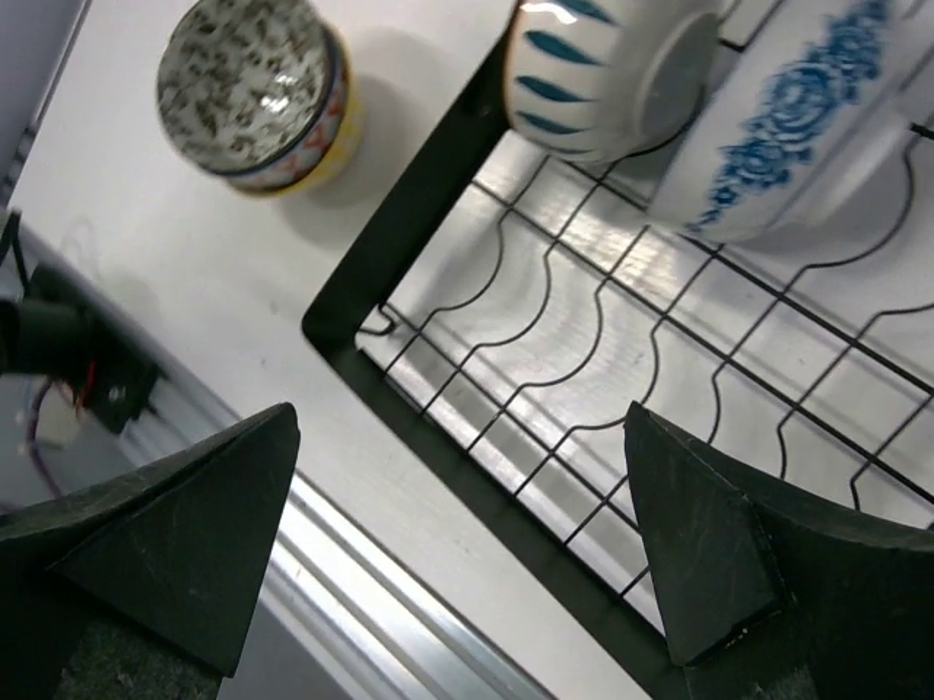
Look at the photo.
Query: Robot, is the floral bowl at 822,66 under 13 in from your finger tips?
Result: Yes
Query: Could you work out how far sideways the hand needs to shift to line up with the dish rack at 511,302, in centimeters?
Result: Right: 2.3 cm
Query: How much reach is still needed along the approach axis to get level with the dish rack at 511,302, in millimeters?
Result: 152 mm
